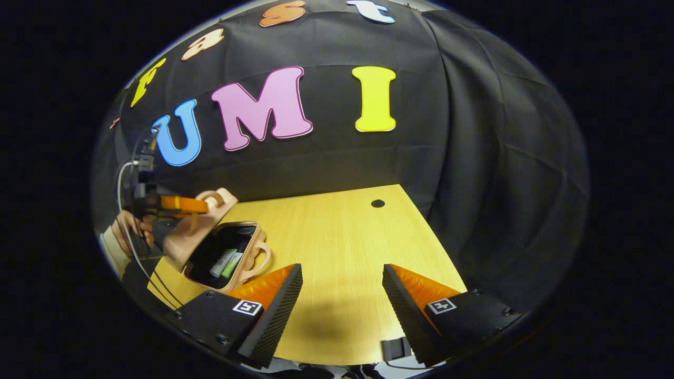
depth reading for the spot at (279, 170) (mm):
640
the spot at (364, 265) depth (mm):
421
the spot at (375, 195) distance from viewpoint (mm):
716
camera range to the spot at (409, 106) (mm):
513
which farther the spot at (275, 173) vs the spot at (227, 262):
spot at (275, 173)
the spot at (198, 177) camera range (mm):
575
